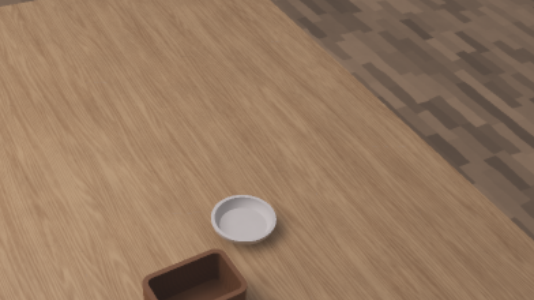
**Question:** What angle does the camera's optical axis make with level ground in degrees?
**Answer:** Around 40°

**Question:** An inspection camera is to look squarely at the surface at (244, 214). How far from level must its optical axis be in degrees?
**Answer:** Around 88°

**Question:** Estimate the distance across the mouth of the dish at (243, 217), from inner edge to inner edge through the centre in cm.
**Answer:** Around 6.9 cm

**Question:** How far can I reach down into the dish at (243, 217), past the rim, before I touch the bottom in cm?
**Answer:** Around 1.2 cm

